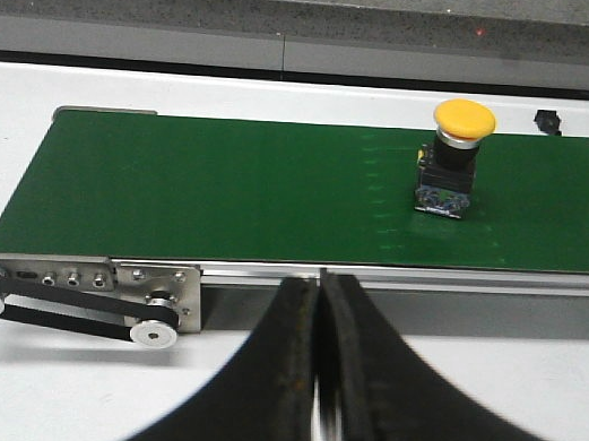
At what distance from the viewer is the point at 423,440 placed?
6.3 centimetres

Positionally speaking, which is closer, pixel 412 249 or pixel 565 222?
pixel 412 249

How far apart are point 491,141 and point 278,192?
187 millimetres

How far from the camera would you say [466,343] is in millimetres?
394

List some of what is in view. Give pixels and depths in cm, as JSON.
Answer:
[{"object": "yellow button", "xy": [458, 153], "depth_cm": 34.2}]

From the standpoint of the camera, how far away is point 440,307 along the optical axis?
0.415m

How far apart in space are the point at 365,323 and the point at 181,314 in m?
0.291

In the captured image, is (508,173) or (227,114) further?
(227,114)

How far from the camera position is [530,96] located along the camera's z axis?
0.639m

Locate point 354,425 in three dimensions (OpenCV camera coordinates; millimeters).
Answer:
(7, 25, 70)

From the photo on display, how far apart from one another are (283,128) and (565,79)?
38.2 cm

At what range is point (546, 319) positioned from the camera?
0.413 m

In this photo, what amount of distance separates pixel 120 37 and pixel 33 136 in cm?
15.0

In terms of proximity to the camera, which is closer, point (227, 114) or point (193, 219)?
point (193, 219)

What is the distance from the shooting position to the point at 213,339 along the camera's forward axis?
38.5 cm

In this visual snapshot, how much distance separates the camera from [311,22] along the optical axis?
0.572 m

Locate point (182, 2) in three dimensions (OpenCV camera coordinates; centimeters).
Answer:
(-11.4, -22.2, 56.1)

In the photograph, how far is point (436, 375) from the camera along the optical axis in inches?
3.11
